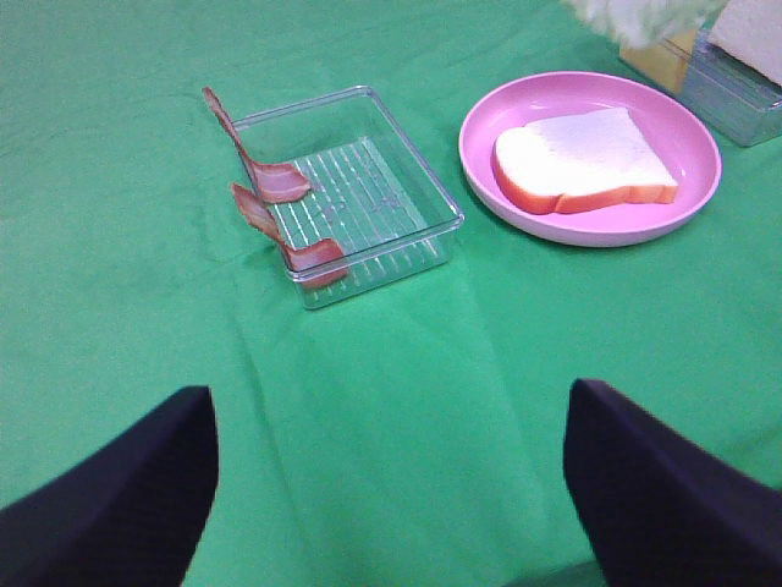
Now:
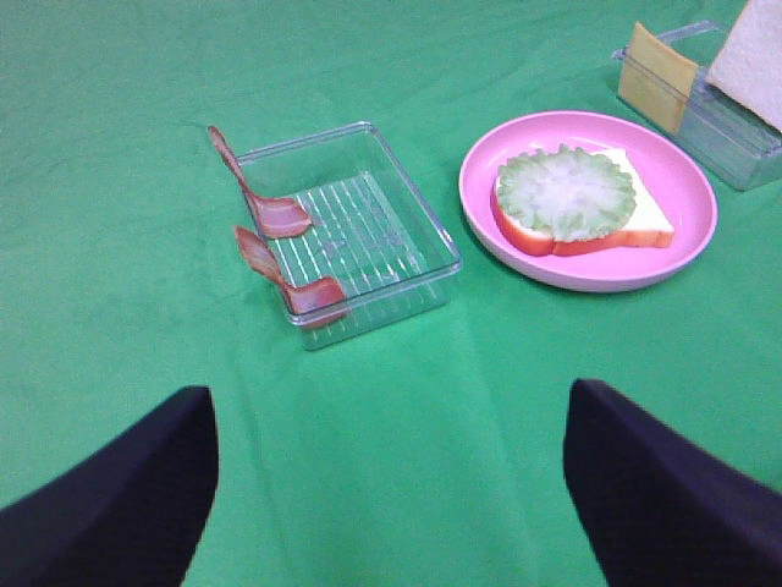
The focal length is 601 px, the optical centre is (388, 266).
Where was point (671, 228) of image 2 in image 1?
[675, 182]
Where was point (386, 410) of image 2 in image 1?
[389, 366]
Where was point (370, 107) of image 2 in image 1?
[368, 74]
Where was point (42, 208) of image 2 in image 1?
[38, 179]
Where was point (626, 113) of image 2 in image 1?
[627, 73]
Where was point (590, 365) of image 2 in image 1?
[595, 318]
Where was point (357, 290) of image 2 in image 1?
[356, 248]
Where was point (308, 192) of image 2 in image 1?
[306, 158]
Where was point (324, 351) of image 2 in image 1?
[325, 310]
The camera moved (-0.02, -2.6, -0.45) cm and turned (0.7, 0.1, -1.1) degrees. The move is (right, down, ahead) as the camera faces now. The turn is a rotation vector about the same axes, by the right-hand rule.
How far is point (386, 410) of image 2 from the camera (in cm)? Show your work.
In image 1: (389, 366)
Lens distortion: small
With the camera's turn undone = (389, 366) rotated by (-0.7, -0.1, 1.1) degrees = (386, 374)
Shift in y = 374 - 410 = -36 px
Pixels from centre = 374 - 266 = 108 px
Depth = (focal length * move down - pixels from centre * move ahead) / shift = (601 * (-2.6) - 108 * (-0.45)) / (-36) = (-1562.6 - (-48.6)) / (-36) = -1514 / (-36) = 42.1 cm
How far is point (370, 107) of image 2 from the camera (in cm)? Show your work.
In image 1: (368, 74)
Lens distortion: small
With the camera's turn undone = (368, 74) rotated by (-0.7, -0.1, 1.1) degrees = (371, 82)
Shift in y = 82 - 107 = -25 px
Pixels from centre = 82 - 266 = -184 px
Depth = (focal length * move down - pixels from centre * move ahead) / shift = (601 * (-2.6) - (-184) * (-0.45)) / (-25) = (-1562.6 - 82.8) / (-25) = -1645.4 / (-25) = 65.8 cm
